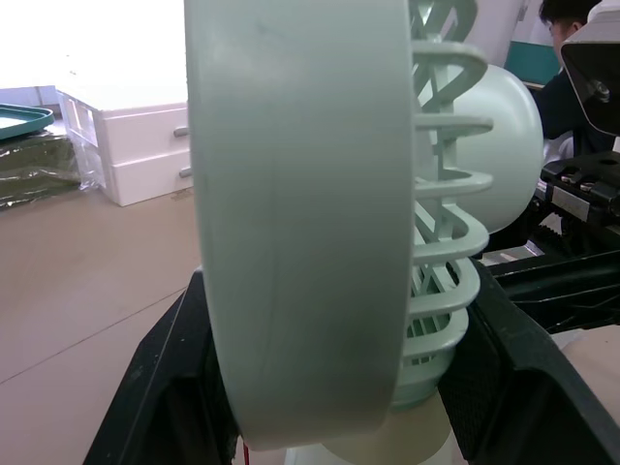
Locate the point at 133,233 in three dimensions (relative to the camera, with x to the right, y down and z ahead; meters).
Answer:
(-0.172, 0.005, 0.365)

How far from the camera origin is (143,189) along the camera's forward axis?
0.408 m

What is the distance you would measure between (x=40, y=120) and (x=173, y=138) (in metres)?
0.134

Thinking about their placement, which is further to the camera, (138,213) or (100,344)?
(138,213)

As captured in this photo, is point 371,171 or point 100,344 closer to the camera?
point 371,171

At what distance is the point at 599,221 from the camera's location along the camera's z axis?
12.2 cm

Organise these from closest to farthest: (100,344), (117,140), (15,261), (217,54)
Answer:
1. (217,54)
2. (100,344)
3. (15,261)
4. (117,140)

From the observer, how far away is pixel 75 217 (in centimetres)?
38.0

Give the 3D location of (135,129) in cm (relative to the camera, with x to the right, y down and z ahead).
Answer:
(-17.8, -10.1, 38.1)

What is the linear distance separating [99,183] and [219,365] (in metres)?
0.401

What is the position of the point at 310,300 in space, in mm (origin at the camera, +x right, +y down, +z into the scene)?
(0, 11, 56)

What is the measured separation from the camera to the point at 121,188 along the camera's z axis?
39.0 centimetres

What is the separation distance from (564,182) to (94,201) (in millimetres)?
425

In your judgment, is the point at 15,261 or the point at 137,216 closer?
the point at 15,261

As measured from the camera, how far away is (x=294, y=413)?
0.200 ft

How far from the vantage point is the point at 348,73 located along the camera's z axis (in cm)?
5.4

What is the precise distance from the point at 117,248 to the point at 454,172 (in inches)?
13.48

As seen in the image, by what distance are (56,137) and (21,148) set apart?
0.121ft

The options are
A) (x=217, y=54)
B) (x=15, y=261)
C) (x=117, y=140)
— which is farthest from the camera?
(x=117, y=140)

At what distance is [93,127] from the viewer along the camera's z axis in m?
0.373

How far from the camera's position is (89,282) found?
11.82 inches

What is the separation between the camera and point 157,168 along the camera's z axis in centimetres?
41.0
